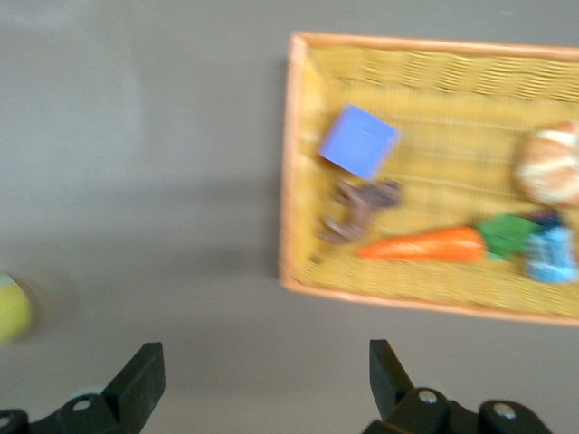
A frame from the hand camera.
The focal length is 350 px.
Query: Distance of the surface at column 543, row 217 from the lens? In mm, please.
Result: 403 mm.
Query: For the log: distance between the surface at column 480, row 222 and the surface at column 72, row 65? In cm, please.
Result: 55.7 cm.
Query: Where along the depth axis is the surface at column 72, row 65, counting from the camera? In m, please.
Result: 0.457 m.
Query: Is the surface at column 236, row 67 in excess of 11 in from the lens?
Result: Yes.
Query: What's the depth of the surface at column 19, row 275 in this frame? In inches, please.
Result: 20.6 in.
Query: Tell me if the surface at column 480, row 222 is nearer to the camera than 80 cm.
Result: Yes.
